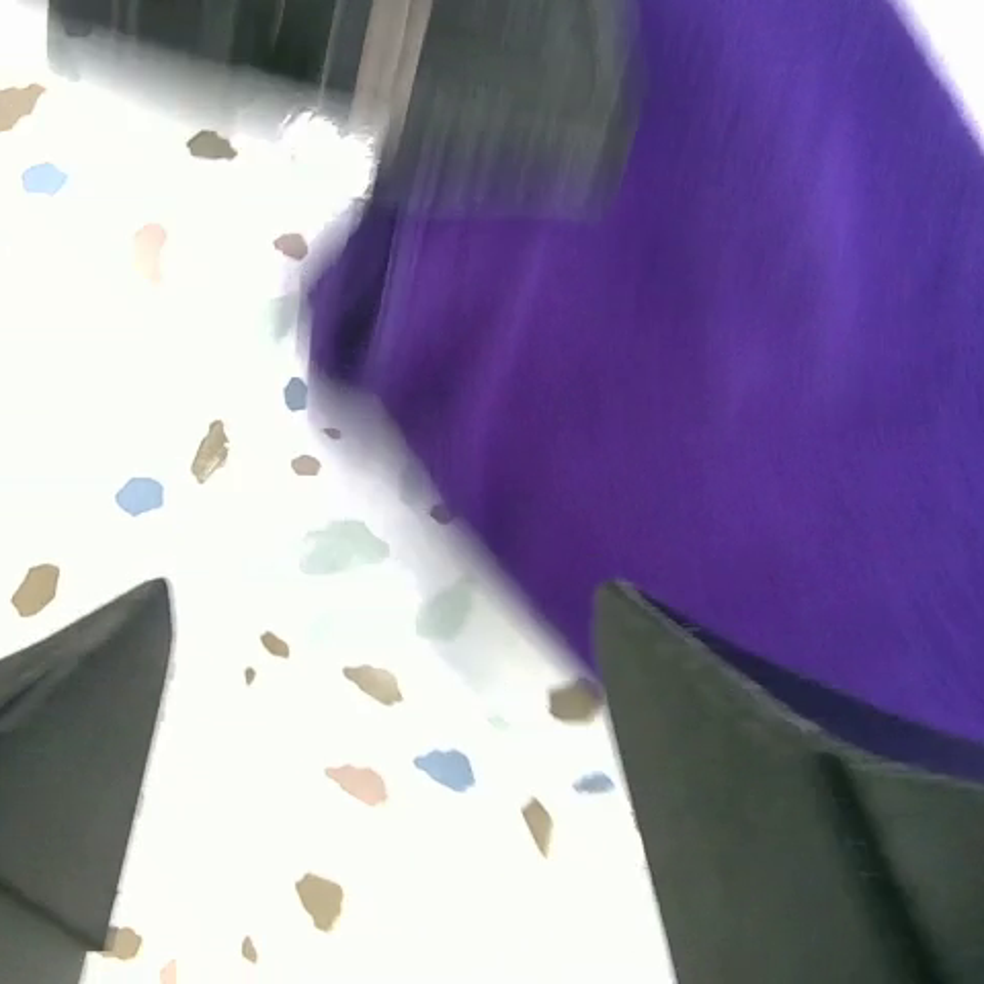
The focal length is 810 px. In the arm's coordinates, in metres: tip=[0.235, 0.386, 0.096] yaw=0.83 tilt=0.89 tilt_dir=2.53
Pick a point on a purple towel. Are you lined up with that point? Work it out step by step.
Purple towel: at (734, 390)
Going straight down, the gripper lands at: (428, 568)
Offset right in the image ≈ 0.083 m
Offset up in the image ≈ 0.049 m
Image right, in the arm's axes = (cos(yaw), sin(yaw)) = (cos(0.83), sin(0.83)) = (0.675, 0.738)
Image up, in the arm's axes = (-sin(yaw), cos(yaw)) = (-0.738, 0.675)
Move = offset right * image right + offset up * image up = 0.083 * (0.675, 0.738) + 0.049 * (-0.738, 0.675) = (0.020, 0.094) m
New position = tip + move = (0.235, 0.386) + (0.020, 0.094) = (0.255, 0.480) m
Distance to move = sqrt(0.020^2 + 0.094^2) = 0.096 m
Lined up (within 0.02 m)? 0.096 >= 0.02, so no
